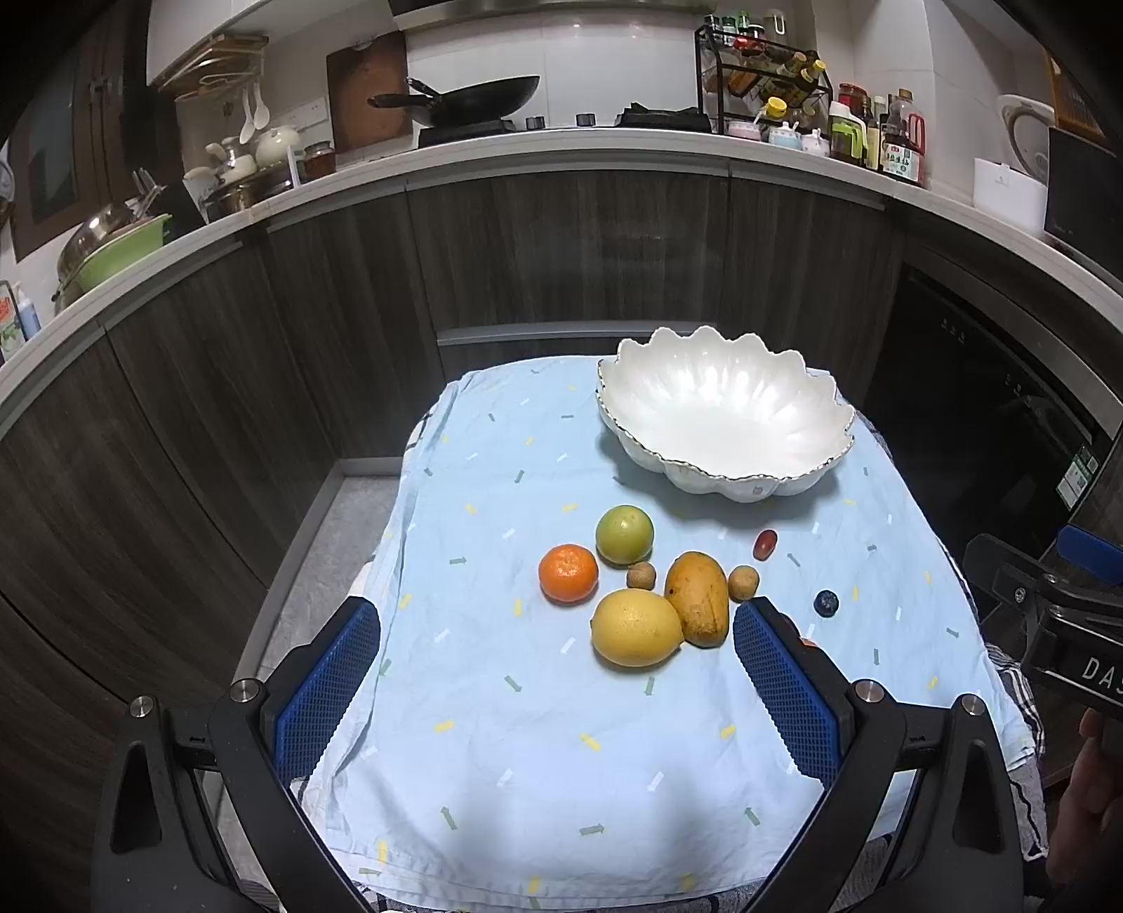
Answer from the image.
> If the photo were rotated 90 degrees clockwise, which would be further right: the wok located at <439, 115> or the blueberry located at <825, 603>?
the wok
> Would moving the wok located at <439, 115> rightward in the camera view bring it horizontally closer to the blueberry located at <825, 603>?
yes
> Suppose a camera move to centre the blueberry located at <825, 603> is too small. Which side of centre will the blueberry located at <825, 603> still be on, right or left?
right
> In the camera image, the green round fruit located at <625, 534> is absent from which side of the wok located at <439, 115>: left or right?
left
